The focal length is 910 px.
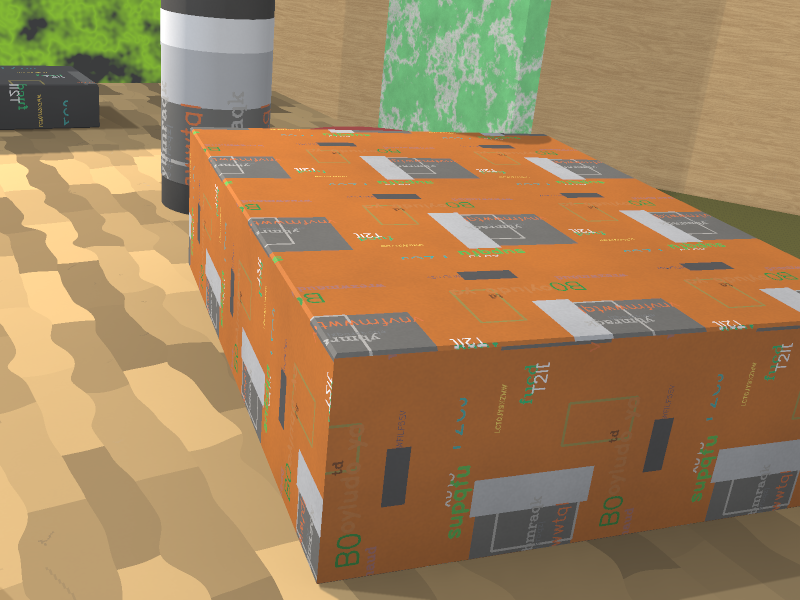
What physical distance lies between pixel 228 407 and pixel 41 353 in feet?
0.230

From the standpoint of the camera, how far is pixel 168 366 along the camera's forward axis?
300mm

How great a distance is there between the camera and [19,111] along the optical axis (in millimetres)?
564

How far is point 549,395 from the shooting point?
0.210 meters

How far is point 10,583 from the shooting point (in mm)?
200

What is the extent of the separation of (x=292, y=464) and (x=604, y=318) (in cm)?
8.4

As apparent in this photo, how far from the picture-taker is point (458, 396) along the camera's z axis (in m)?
0.201

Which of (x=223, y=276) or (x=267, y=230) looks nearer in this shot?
(x=267, y=230)

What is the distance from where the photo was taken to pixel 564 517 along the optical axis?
22.7 centimetres

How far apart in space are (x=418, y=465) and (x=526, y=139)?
0.761 feet

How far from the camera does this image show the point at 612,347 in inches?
8.30

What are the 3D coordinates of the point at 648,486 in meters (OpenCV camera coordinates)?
(0.064, 0.048, 0.233)

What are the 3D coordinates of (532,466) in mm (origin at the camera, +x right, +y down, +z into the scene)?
(32, 40, 217)

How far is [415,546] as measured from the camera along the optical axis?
0.702 ft

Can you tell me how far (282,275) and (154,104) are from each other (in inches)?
19.60

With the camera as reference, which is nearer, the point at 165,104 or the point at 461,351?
the point at 461,351

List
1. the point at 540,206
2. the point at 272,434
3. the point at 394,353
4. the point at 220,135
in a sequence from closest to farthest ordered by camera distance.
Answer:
1. the point at 394,353
2. the point at 272,434
3. the point at 540,206
4. the point at 220,135
